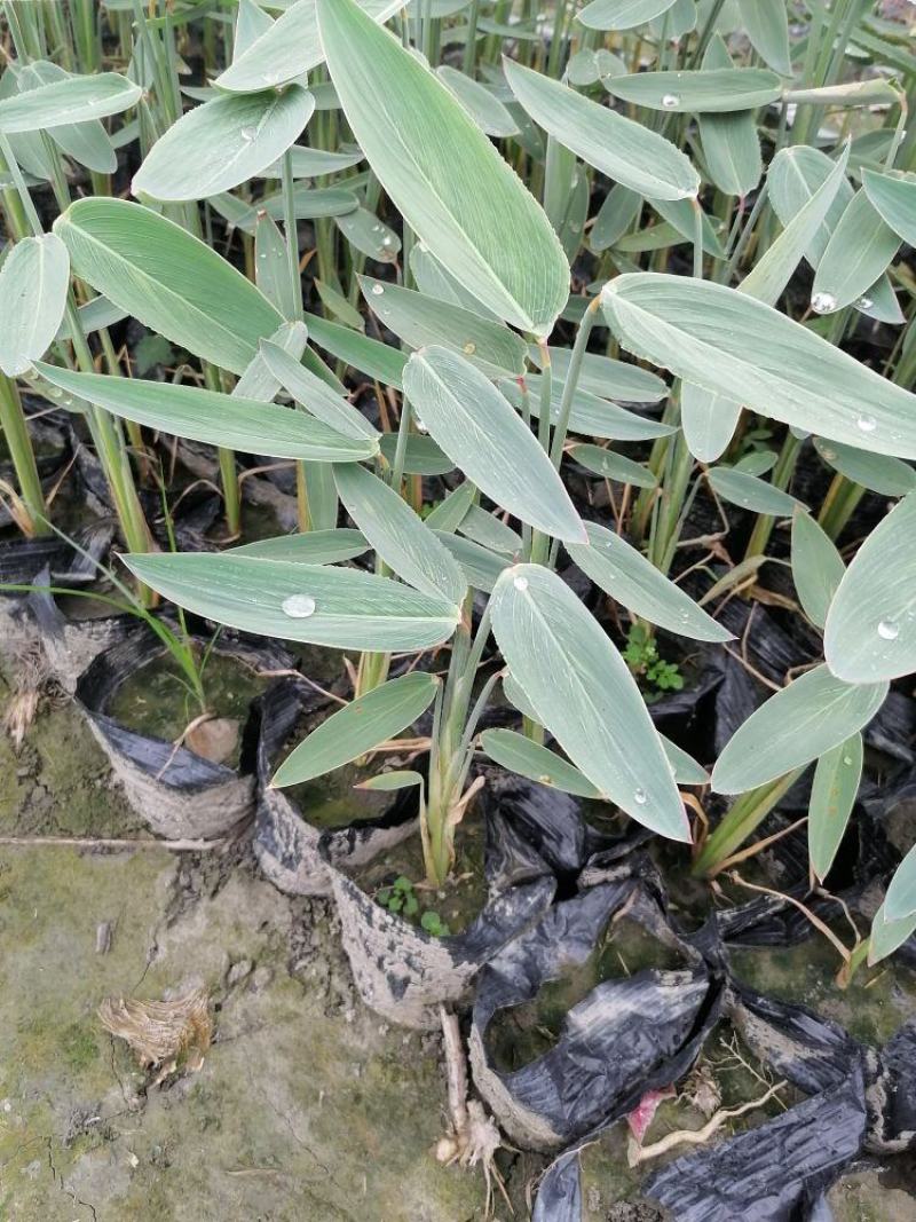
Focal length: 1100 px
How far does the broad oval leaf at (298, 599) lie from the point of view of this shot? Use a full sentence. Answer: In camera coordinates, the broad oval leaf at (298, 599) has a depth of 69.8 cm.
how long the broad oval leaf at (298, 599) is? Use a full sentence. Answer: Measured along its longest side, the broad oval leaf at (298, 599) is about 21.3 cm.
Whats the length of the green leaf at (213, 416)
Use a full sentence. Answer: The span of the green leaf at (213, 416) along its longest direction is 22.7 cm.
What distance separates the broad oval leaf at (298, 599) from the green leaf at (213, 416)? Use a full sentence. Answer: Taking depth into account, the broad oval leaf at (298, 599) and the green leaf at (213, 416) are 13.7 cm apart.
